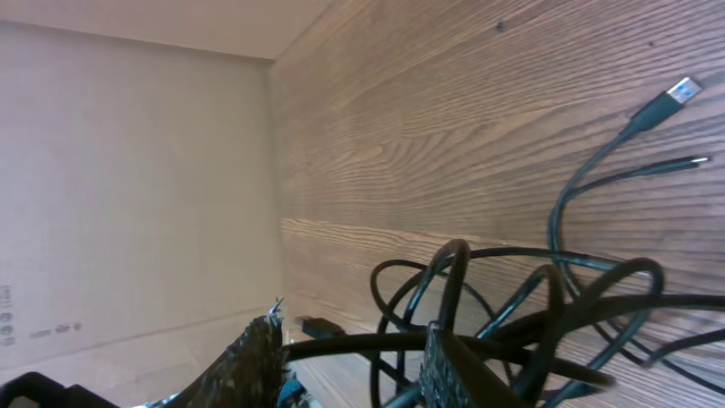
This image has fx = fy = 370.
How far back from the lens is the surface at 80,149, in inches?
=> 29.3 in.
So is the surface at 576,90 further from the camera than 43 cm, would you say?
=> No.
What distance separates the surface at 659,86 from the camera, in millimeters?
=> 251 mm.
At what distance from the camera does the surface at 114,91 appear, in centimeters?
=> 77.5 cm.
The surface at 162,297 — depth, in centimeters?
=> 81.0 cm.
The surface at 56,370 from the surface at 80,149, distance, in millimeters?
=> 438 mm.
